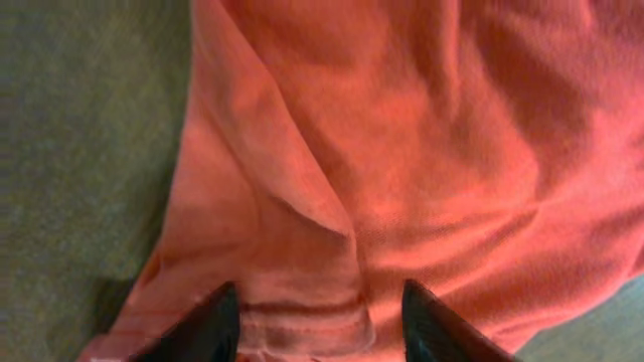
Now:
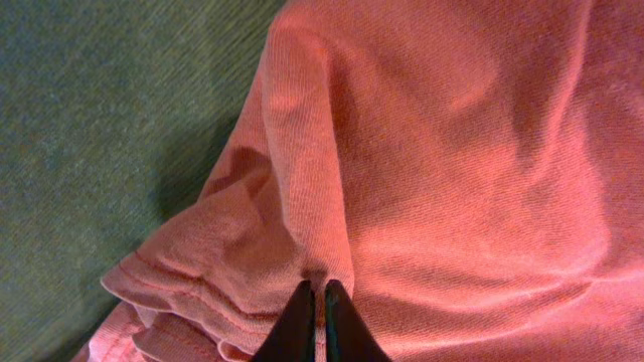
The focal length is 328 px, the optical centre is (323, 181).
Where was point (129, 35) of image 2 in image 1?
[39, 69]
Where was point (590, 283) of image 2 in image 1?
[536, 209]
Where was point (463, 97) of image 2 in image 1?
[366, 51]
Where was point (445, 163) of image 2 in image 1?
[365, 119]
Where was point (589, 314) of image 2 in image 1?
[547, 239]
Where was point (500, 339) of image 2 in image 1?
[472, 286]
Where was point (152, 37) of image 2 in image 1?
[63, 66]
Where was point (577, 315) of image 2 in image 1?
[536, 243]
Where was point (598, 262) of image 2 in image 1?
[535, 185]
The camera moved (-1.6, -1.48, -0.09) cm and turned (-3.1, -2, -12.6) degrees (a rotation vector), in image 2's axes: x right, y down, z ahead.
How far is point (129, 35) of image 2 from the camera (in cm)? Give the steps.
Match in image 1: (39, 69)
Lens distortion: small
Corrected for the turn = (39, 69) rotated by (3.1, 2, 12.6) degrees = (84, -6)
Shift in x = 84 - 129 = -45 px
Pixels from centre = 84 - 323 = -239 px
Depth = (focal length · move right - pixels from centre · move ahead) / shift = (328 · (-1.6) - (-239) · (-0.09)) / (-45) = (-524.8 - 21.51) / (-45) = -546.31 / (-45) = 12.1 cm
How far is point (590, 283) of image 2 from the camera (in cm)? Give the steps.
Match in image 1: (536, 209)
Lens distortion: small
Corrected for the turn = (536, 209) rotated by (3.1, 2, 12.6) degrees = (541, 240)
Shift in x = 541 - 590 = -49 px
Pixels from centre = 541 - 323 = 218 px
Depth = (focal length · move right - pixels from centre · move ahead) / shift = (328 · (-1.6) - 218 · (-0.09)) / (-49) = (-524.8 - (-19.62)) / (-49) = -505.18 / (-49) = 10.3 cm
